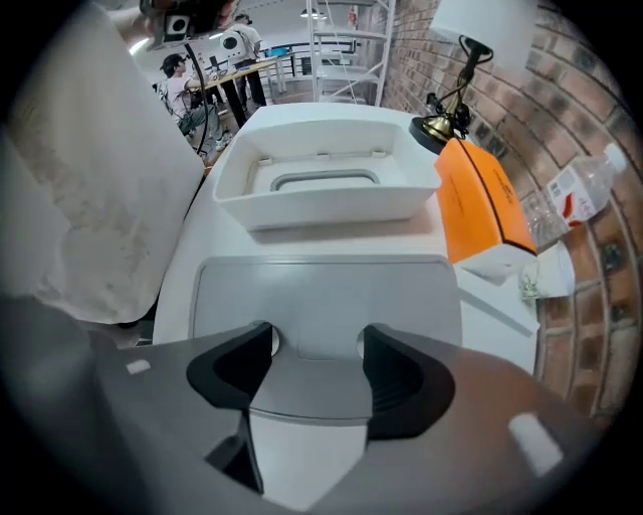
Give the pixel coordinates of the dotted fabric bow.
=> Can't see any dotted fabric bow
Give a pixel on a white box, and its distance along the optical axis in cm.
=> (332, 206), 14 centimetres
